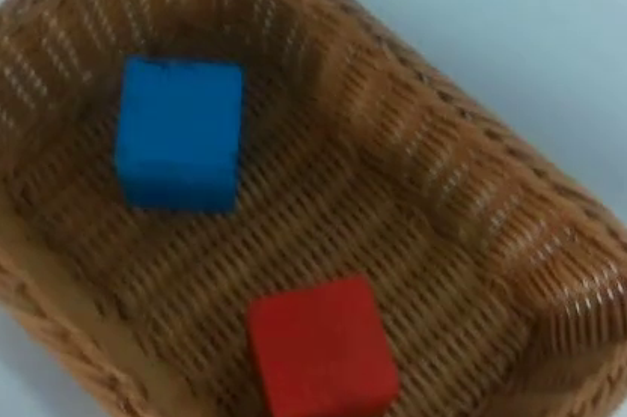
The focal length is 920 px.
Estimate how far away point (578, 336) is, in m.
0.381
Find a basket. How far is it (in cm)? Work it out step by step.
Position in the image: (528, 307)
Edge pixels: (105, 407), (421, 59)
Span in the image = sqrt((421 - 105)^2 + (407 - 59)^2) = 470 px
Actual span ≈ 19.5 cm
Distance = focal length * actual span / span in the image = 920 * 19.5 / 470 = 38.2 cm
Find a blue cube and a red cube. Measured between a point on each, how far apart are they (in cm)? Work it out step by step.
Blue cube: at (177, 145), depth ≈ 37.8 cm
Red cube: at (324, 360), depth ≈ 34.5 cm
Offset across the image ≈ 10.3 cm
Depth offset = 37.8 - 34.5 = 3.3 cm
Total distance = sqrt(offset across the image^2 + depth offset^2) = sqrt(10.3^2 + 3.3^2) = 10.8 cm
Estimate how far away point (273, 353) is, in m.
0.347
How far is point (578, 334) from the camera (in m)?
0.382
